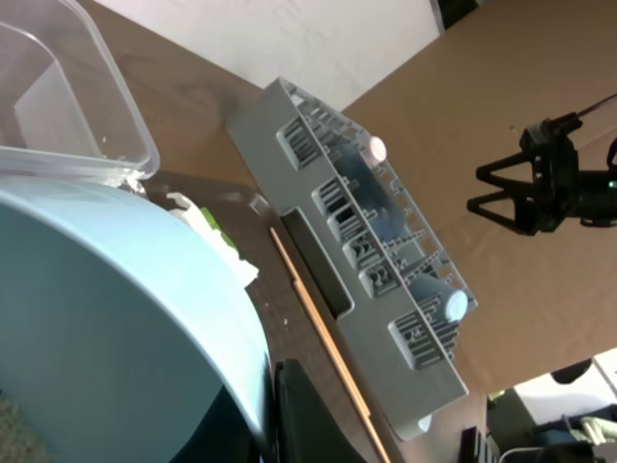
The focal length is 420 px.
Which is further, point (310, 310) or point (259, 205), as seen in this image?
point (259, 205)

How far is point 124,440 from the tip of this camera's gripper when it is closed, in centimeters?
5.9

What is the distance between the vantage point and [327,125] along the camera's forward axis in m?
0.79

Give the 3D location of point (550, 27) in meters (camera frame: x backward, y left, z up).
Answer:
(-0.972, -0.535, 0.453)

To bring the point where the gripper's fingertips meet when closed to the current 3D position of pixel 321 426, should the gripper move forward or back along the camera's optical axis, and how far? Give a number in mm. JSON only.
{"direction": "back", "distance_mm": 31}

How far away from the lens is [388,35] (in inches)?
36.81

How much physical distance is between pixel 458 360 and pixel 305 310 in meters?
0.62

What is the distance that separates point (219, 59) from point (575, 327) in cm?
95.1

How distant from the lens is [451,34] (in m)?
1.05

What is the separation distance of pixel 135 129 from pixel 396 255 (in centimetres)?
73.4

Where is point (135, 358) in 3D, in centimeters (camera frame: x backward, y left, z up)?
(-11.7, 5.0, -3.7)

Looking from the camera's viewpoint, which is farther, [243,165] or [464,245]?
[464,245]

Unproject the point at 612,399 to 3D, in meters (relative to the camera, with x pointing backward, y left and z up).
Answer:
(-3.575, -2.442, -1.356)

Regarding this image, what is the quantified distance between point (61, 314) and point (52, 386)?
0.92 inches

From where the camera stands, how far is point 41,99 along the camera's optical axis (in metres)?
0.25

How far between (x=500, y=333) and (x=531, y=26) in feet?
2.35

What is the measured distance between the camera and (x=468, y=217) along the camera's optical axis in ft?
3.48

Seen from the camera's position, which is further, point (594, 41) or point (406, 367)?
point (594, 41)

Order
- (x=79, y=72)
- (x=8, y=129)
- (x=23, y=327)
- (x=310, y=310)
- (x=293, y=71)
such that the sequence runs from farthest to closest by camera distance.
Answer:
(x=293, y=71) → (x=310, y=310) → (x=8, y=129) → (x=79, y=72) → (x=23, y=327)

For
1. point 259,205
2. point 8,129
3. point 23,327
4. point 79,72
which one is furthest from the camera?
point 259,205

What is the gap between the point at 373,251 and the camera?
52.7 centimetres

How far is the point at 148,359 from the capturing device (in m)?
0.12

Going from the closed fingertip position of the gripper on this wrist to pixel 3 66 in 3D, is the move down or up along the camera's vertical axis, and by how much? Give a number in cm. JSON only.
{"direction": "up", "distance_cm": 13.8}

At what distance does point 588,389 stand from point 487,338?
333.8 centimetres

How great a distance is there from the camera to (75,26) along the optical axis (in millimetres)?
239

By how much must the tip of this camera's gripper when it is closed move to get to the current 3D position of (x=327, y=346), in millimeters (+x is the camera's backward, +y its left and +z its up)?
(-377, -30, -95)

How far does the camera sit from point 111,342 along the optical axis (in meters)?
0.12
